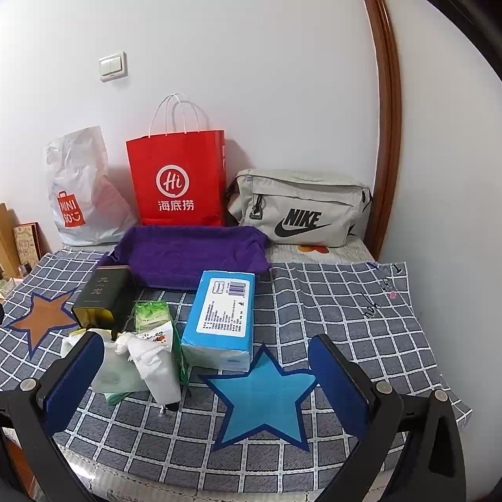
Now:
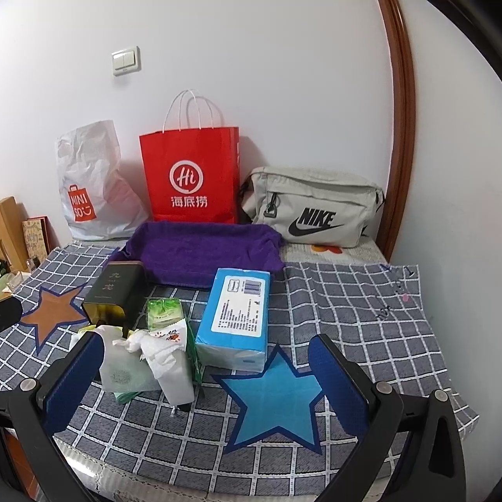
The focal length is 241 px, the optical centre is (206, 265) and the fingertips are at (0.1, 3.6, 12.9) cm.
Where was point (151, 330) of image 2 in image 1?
[138, 333]
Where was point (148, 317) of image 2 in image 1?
[136, 320]
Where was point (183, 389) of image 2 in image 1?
[170, 389]
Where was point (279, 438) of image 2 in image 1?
[265, 435]
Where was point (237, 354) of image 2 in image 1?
[222, 354]
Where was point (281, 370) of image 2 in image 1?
[267, 369]
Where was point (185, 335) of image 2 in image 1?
[171, 337]
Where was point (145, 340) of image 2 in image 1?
[132, 342]
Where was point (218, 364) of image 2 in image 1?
[204, 365]
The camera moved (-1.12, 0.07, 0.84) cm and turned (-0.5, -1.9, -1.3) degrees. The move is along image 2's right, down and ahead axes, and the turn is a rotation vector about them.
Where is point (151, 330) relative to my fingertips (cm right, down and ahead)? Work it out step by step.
Match in image 1: (138, 333)
Lens distortion: small
With the camera's turn undone = (138, 333) rotated by (0.5, 1.9, 1.3) degrees = (145, 329)
Disparity in x = 145 - 151 = -6 px, too small to triangulate
Depth by eye ≈ 33.5 cm
Right of the camera ≈ -8.1 cm
Down from the camera ≈ 9.6 cm
Offset = (right, down, depth) - fingertips = (-8.1, 9.6, 33.5) - (0.1, 3.6, 12.9) = (-8.2, 6.0, 20.6) cm
Would the fingertips close on that exact spot? no
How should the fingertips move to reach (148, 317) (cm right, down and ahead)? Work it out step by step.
Match in image 1: (136, 320)
Lens distortion: small
With the camera's turn undone = (136, 320) rotated by (0.5, 1.9, 1.3) degrees = (144, 316)
Disparity in x = 144 - 148 = -4 px, too small to triangulate
Depth by eye ≈ 36.7 cm
Right of the camera ≈ -9.2 cm
Down from the camera ≈ 8.3 cm
Offset = (right, down, depth) - fingertips = (-9.2, 8.3, 36.7) - (0.1, 3.6, 12.9) = (-9.3, 4.7, 23.8) cm
Would the fingertips close on that exact spot? no
